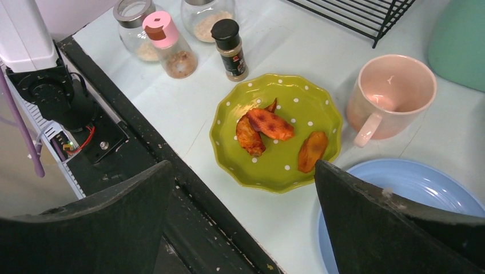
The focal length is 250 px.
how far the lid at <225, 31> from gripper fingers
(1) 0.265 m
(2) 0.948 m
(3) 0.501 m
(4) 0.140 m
1
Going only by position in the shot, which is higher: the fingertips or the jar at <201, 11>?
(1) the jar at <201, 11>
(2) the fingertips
1
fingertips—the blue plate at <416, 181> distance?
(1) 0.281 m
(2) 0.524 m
1
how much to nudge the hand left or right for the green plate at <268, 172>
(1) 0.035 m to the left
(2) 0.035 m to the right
2
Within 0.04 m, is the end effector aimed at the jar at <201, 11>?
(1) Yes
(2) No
2
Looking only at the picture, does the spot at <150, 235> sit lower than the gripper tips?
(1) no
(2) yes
2
